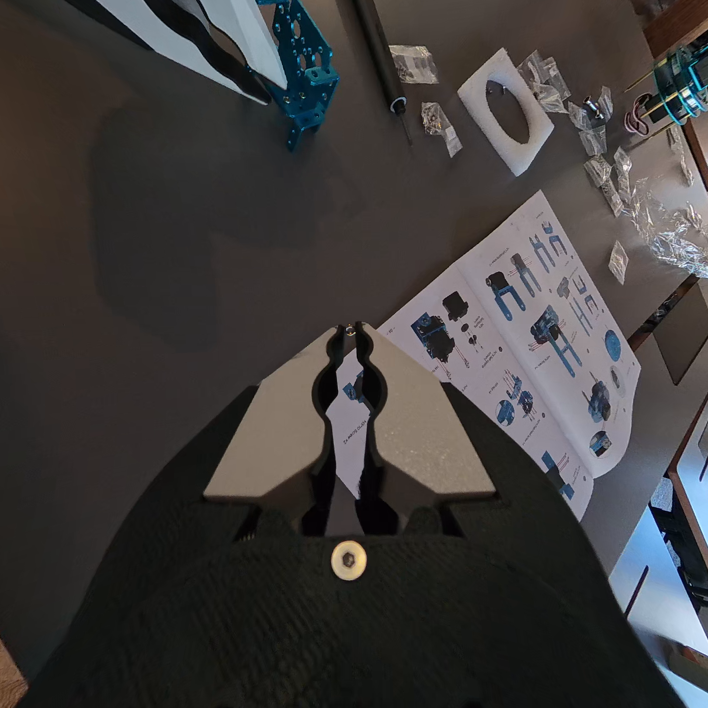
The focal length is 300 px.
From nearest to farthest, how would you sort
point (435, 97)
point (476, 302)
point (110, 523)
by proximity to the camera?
point (110, 523) → point (476, 302) → point (435, 97)

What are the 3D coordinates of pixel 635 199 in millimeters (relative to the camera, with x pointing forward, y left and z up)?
(492, -466, 256)

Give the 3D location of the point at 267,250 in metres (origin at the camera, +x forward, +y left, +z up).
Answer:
(0.207, 0.060, 0.072)

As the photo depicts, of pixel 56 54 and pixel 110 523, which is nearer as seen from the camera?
pixel 110 523

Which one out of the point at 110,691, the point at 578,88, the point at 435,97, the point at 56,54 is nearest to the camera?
the point at 110,691

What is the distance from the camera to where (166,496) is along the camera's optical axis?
6.4cm

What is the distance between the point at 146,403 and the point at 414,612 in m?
0.172

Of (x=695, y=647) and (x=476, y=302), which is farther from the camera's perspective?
(x=695, y=647)

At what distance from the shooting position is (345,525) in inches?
7.93

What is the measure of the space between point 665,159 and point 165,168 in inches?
35.04

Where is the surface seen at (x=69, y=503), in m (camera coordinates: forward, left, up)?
(0.144, 0.138, -0.072)

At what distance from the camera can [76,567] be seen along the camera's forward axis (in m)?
0.141

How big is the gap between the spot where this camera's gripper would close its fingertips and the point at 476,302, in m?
0.185

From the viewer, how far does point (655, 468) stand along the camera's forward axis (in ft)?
1.289

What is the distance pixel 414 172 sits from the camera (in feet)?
0.924

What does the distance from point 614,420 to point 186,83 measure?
503 millimetres

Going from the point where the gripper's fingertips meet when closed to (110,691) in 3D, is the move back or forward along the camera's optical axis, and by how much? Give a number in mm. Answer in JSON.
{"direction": "back", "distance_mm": 115}

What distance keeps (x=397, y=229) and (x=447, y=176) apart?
3.85 inches

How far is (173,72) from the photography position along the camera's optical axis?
0.197 metres

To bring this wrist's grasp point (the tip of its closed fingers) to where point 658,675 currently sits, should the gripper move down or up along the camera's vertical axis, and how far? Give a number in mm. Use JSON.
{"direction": "down", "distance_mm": 59}

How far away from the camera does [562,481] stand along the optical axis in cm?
30.1

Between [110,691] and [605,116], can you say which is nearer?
[110,691]

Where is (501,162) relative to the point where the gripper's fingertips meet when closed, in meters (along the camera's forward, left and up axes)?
(0.194, -0.174, 0.210)

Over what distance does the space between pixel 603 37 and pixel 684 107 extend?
20.0cm

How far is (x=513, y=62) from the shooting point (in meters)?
0.394

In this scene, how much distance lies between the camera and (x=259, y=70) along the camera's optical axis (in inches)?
6.89

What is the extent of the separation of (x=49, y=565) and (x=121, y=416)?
70mm
